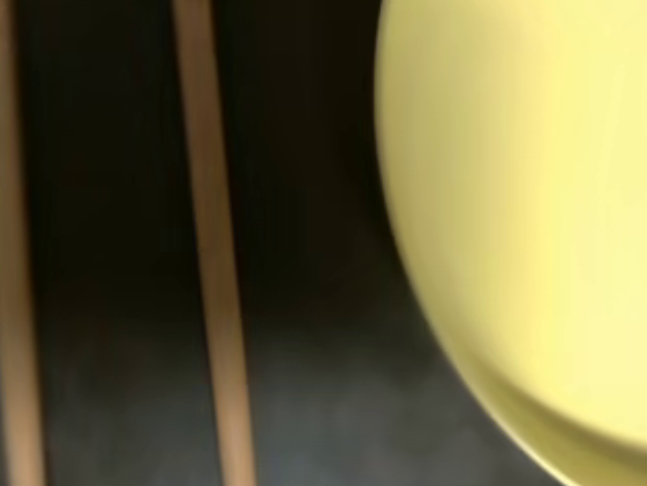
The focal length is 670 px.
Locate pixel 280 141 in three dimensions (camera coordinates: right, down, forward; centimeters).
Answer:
(-0.9, -2.1, 13.9)

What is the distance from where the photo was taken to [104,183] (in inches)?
5.26

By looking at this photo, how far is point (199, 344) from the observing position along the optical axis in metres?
0.137

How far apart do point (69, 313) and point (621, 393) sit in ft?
0.390

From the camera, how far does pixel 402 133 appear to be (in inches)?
5.52

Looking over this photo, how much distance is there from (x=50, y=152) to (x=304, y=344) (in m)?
0.065

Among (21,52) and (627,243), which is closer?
(21,52)

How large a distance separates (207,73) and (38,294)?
0.185 ft

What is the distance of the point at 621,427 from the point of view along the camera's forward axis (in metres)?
0.149

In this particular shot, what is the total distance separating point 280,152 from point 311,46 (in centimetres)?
2.2

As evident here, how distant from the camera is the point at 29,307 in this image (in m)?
0.131

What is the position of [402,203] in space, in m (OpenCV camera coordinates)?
(0.015, -0.008, 0.139)

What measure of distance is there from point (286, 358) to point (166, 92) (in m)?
0.060

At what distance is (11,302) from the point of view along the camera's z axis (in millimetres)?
131

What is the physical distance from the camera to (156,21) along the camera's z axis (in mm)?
135

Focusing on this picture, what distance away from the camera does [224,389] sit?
0.454 ft

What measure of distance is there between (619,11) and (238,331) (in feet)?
0.341

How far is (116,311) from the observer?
134 millimetres

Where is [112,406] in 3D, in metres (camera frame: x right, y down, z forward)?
(-0.044, 0.034, 0.135)
